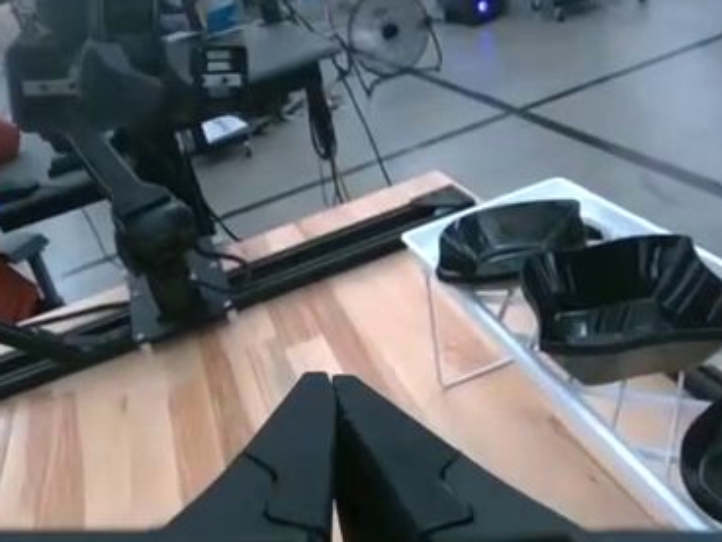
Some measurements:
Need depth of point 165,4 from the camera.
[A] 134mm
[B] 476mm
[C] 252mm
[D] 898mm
[B]
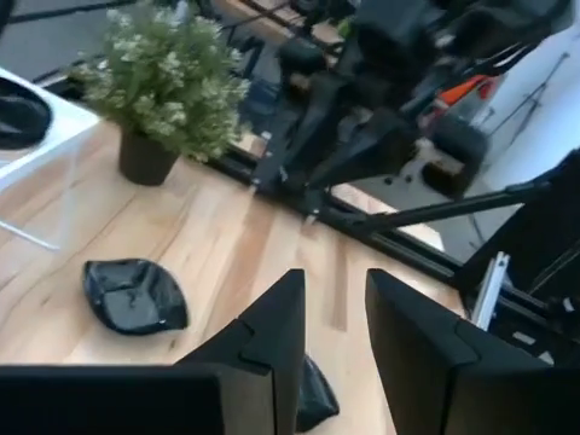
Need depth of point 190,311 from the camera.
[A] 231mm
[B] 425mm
[B]
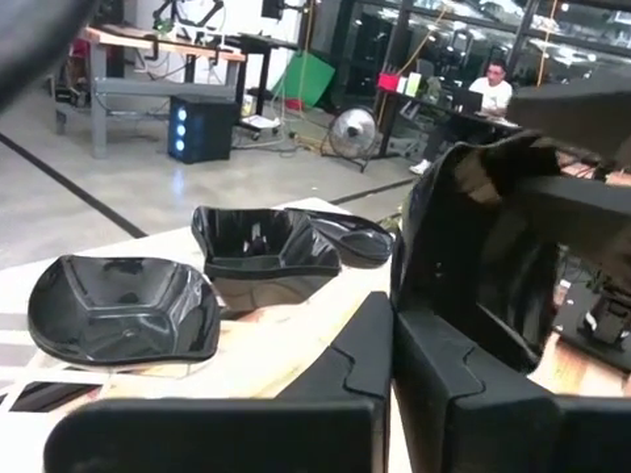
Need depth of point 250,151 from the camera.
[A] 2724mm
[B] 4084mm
[B]
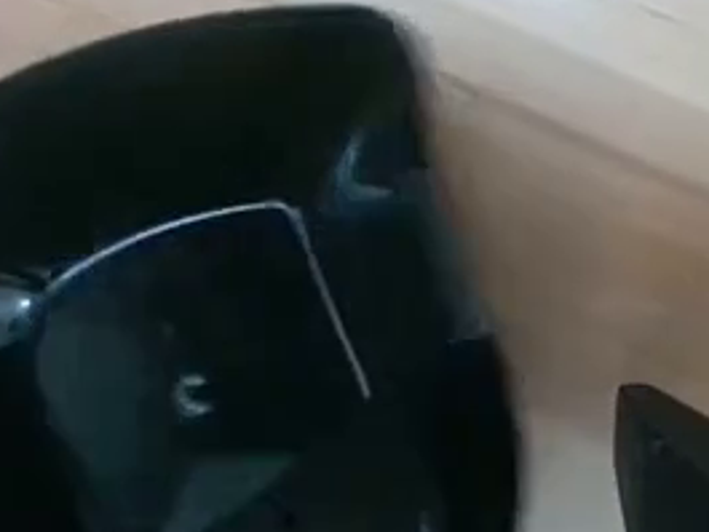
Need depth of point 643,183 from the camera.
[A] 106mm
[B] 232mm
[A]
